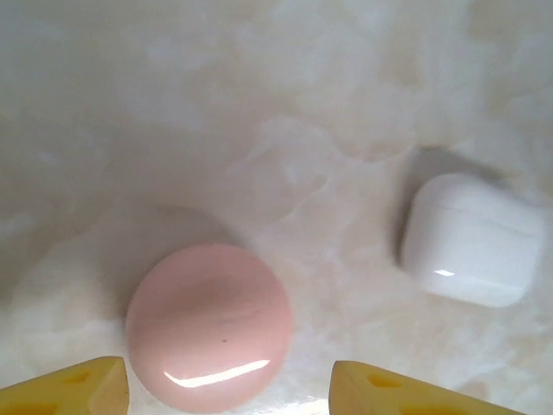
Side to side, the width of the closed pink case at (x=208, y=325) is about 4.9 centimeters.
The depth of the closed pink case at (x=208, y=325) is 11.4 centimeters.
